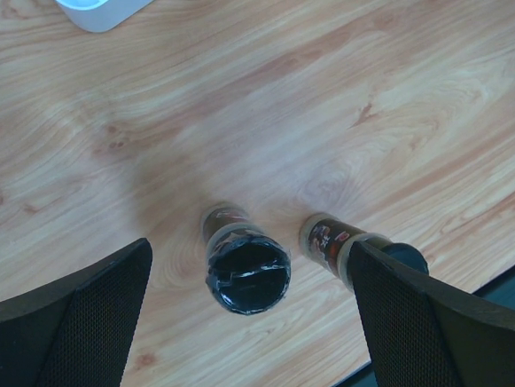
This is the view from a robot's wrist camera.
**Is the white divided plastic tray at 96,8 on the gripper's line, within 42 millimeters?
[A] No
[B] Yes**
A

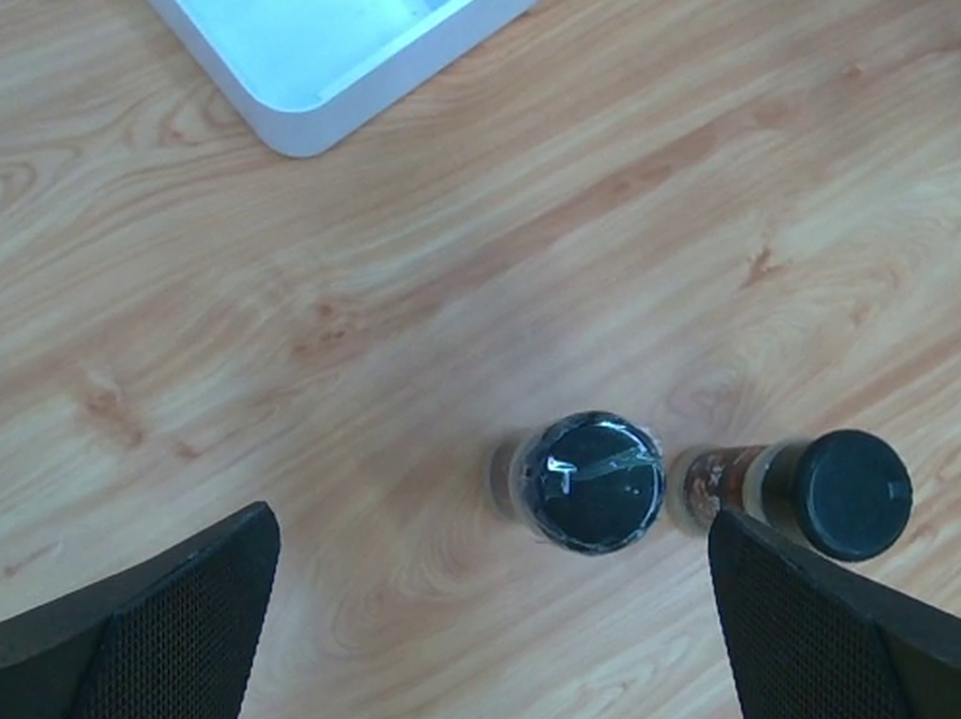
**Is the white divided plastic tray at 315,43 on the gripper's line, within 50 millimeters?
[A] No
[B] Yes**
A

